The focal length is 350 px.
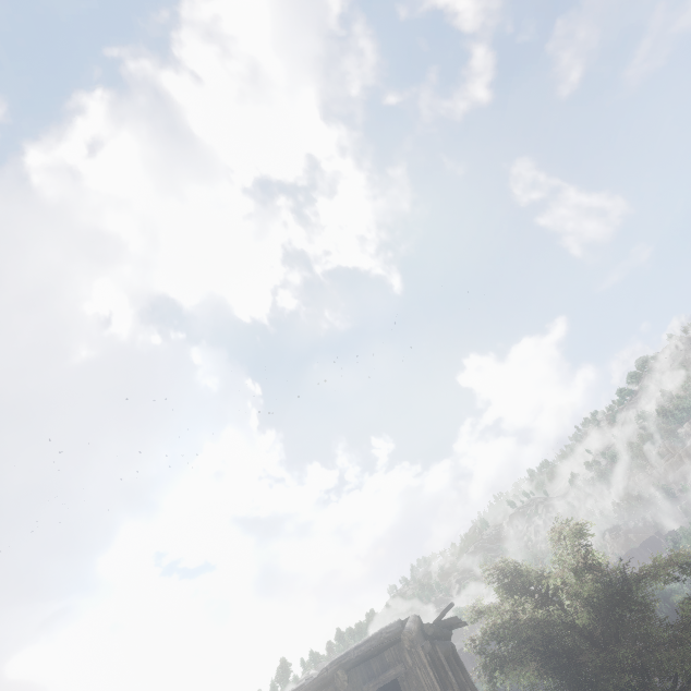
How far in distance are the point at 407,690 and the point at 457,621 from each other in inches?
175

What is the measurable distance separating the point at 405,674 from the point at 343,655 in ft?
6.29

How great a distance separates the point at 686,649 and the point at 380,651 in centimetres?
1672

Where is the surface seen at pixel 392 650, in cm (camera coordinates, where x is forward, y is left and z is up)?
(1025, -140, -906)

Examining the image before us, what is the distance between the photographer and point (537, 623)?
710 inches

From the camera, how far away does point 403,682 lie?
968cm

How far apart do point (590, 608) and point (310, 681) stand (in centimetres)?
1432

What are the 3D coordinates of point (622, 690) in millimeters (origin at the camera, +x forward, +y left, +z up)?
(15872, -12690, -15887)

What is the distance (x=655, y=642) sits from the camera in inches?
726

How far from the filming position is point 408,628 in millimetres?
10541

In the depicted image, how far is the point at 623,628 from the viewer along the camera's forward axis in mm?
18475

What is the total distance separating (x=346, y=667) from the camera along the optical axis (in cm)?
1033

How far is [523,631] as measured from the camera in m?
17.4

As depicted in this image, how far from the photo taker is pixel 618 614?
55.8 ft

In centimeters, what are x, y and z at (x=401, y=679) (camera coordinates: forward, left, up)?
(974, -158, -944)

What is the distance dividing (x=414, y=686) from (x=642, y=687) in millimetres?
16619

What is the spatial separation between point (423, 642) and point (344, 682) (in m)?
2.74

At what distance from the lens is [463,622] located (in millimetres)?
14519
